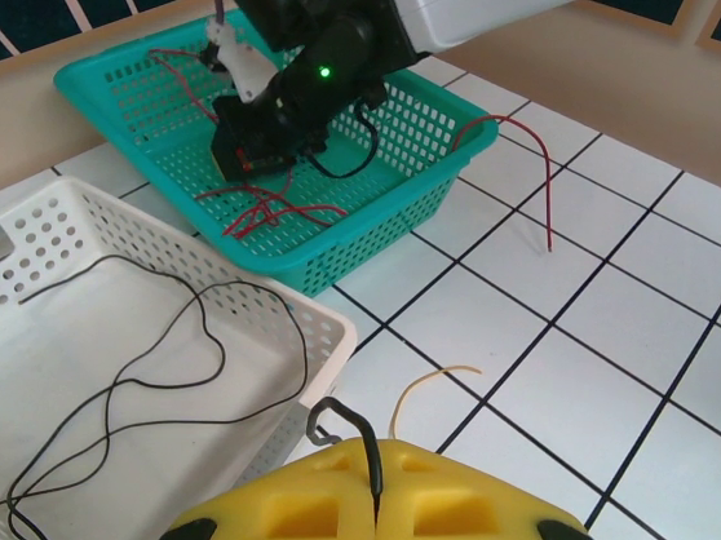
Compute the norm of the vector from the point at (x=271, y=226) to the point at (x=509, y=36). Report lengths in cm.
45.0 cm
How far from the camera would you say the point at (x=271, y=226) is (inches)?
19.4 in
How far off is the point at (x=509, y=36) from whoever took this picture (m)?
0.699 m
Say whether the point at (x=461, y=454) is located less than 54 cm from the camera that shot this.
yes
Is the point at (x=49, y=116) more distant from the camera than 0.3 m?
yes
